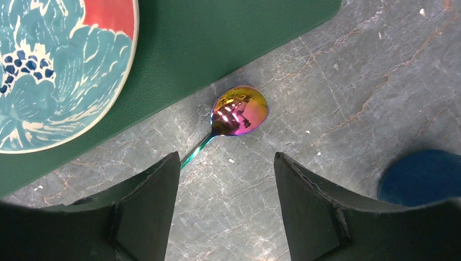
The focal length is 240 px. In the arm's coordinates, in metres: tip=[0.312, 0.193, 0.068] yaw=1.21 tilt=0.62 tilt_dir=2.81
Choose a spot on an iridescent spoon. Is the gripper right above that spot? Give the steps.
Iridescent spoon: at (241, 108)
Where the gripper would land: (228, 136)
Gap right in the picture ≈ 0.010 m
Gap up in the picture ≈ 0.027 m
Picture right, in the arm's axes = (cos(yaw), sin(yaw)) = (cos(1.21), sin(1.21)) = (0.353, 0.936)
Picture up, in the arm's axes = (-sin(yaw), cos(yaw)) = (-0.936, 0.353)
Move = gap right × picture right + gap up × picture up = 0.010 × (0.353, 0.936) + 0.027 × (-0.936, 0.353) = (-0.022, 0.019) m
New position = tip + move = (0.312, 0.193) + (-0.022, 0.019) = (0.290, 0.212) m
Distance to move = √((-0.022)² + 0.019²) = 0.029 m
Lined up (within 0.02 m)? 0.029 ≥ 0.02, so no
